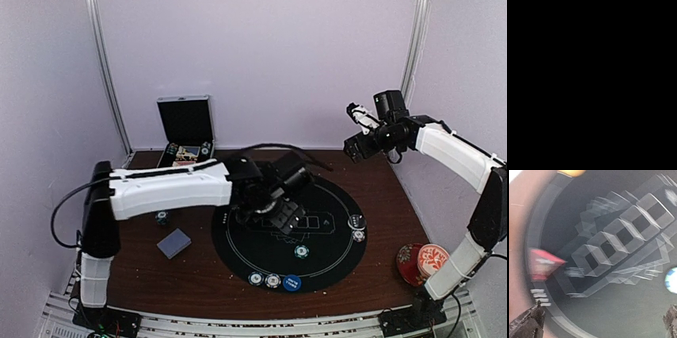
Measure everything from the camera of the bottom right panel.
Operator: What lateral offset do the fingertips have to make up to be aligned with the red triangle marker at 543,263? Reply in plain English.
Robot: Close to 128 millimetres left.
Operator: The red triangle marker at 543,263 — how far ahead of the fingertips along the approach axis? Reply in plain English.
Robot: Something like 185 millimetres.
